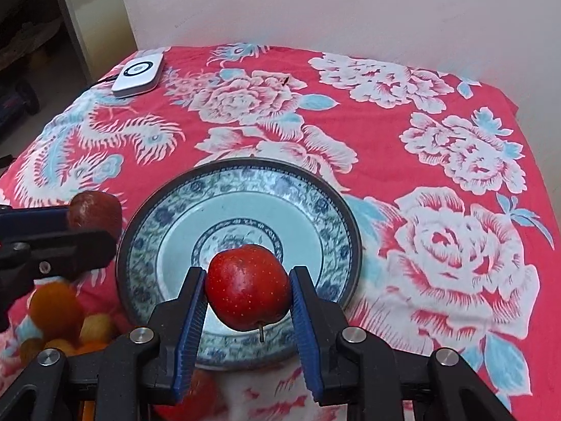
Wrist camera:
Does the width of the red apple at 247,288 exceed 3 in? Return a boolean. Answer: false
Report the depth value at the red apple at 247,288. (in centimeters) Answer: 10.0 cm from the camera.
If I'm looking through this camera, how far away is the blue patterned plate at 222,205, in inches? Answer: 8.6 in or so.
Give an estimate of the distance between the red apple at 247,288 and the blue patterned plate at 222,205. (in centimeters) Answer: Estimated: 12.3 cm.
